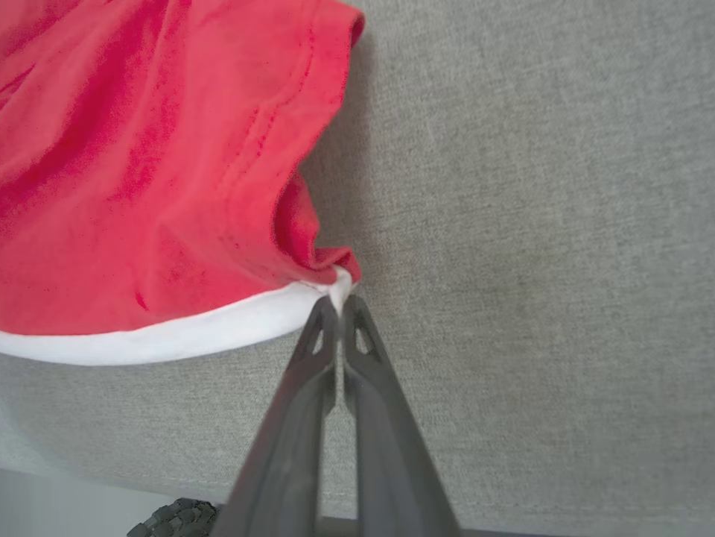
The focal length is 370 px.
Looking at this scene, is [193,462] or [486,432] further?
[193,462]

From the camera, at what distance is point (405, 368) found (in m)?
0.122

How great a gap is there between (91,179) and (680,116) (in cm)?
21.3

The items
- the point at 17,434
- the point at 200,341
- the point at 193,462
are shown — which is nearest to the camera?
the point at 200,341

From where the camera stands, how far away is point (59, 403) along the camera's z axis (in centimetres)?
18.8

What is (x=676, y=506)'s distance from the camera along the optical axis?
106 mm

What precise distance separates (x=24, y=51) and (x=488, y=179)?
229 millimetres

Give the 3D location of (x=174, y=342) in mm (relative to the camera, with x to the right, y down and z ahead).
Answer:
(-74, 30, 145)

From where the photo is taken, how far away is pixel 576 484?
0.372 ft

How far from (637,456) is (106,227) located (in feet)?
0.696

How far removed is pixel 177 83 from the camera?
14.4 cm

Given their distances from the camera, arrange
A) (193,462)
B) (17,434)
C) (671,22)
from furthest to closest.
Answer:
(17,434), (193,462), (671,22)

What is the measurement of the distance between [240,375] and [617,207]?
140 mm

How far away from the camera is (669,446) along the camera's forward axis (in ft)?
0.335

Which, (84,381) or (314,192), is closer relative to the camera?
(314,192)

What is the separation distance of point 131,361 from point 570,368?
0.169 meters

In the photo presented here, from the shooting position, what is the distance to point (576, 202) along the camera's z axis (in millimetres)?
102

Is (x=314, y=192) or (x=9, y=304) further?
(x=9, y=304)

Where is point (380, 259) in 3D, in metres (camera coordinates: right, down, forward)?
(0.007, -0.003, 0.120)

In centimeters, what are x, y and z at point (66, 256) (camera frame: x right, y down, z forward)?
(-13.5, -0.6, 16.3)

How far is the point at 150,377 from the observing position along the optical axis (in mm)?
162

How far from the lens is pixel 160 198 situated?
0.484 feet

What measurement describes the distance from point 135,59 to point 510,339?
184 millimetres
